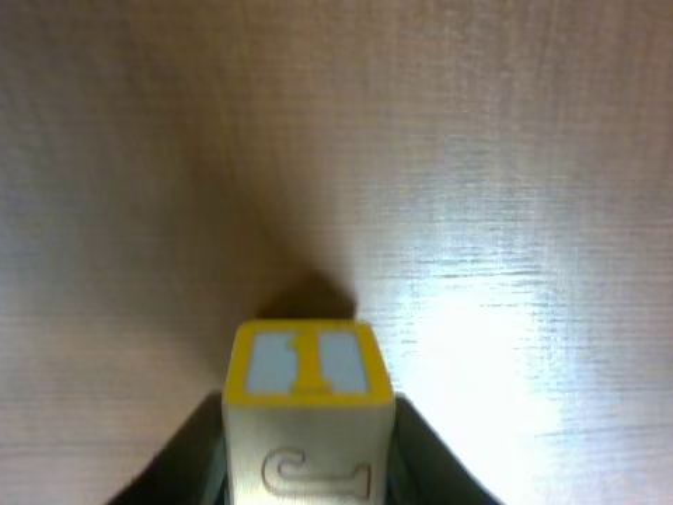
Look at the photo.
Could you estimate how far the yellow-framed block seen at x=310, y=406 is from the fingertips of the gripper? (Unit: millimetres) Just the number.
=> 23
